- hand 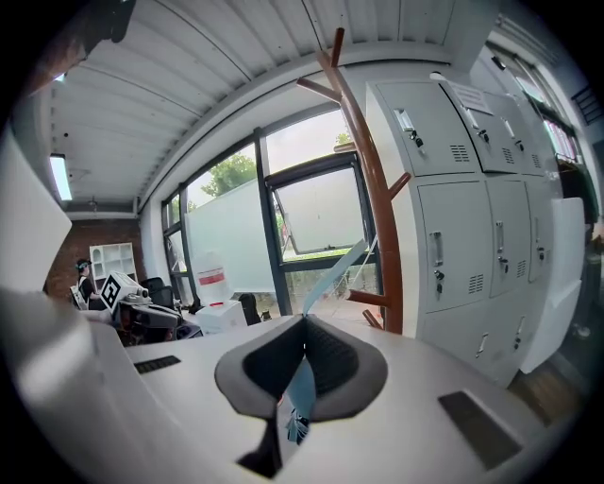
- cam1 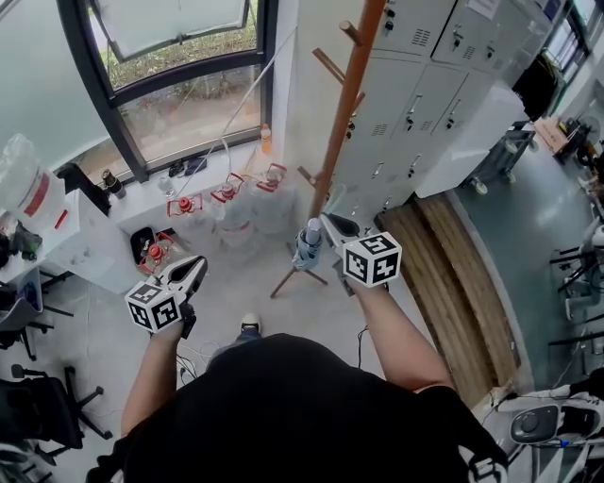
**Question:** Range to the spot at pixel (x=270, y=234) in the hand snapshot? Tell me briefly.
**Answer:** It's 4.5ft away.

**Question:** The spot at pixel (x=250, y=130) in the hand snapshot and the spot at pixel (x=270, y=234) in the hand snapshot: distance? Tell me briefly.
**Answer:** About 4.3ft.

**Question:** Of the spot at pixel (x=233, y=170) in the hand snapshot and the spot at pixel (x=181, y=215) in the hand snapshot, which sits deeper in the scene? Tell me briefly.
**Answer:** The more distant is the spot at pixel (x=181, y=215) in the hand snapshot.

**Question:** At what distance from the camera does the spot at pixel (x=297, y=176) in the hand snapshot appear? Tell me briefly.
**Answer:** I'd say 4.2ft.

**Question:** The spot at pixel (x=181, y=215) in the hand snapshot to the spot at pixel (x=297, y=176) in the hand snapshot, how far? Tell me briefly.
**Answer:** Just about 6.9ft.

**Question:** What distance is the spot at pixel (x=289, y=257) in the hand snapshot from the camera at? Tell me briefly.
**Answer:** Looks like 4.8ft.

